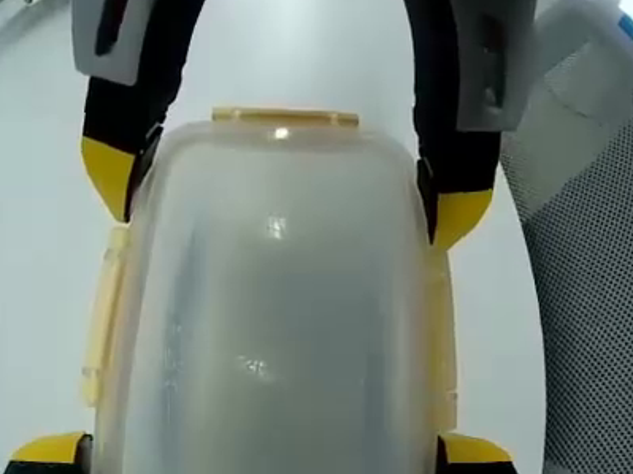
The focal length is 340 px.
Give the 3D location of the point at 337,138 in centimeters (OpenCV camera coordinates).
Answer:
(1.1, -5.1, 16.9)

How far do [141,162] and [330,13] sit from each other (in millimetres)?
350

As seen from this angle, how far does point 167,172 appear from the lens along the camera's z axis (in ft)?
0.493

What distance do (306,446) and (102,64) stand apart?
14.3 centimetres

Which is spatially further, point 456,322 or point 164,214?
point 456,322

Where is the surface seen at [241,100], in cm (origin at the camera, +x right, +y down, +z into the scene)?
(-5.5, -10.8, 24.3)

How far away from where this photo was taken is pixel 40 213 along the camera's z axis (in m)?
0.182

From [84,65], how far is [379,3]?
439 mm

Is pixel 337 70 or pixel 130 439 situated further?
pixel 337 70

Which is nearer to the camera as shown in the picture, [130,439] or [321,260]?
[130,439]

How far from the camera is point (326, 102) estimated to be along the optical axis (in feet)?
0.822

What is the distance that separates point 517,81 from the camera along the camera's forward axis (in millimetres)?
73

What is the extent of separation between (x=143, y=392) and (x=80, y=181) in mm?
171

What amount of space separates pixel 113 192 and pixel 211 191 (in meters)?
0.053

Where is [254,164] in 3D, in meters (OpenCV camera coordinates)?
(-0.029, -0.035, 0.157)

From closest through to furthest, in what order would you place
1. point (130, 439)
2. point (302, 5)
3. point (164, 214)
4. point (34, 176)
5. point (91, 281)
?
point (130, 439) < point (164, 214) < point (91, 281) < point (34, 176) < point (302, 5)

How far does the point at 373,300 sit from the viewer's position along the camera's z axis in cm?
13.8

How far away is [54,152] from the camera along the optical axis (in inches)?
8.21

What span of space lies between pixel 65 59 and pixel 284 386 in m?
0.429

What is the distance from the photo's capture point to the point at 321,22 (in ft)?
1.054

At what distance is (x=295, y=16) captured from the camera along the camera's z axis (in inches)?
12.77

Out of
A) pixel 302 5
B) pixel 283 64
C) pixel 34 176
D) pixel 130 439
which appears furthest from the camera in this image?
pixel 302 5

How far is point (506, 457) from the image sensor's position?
0.074 metres
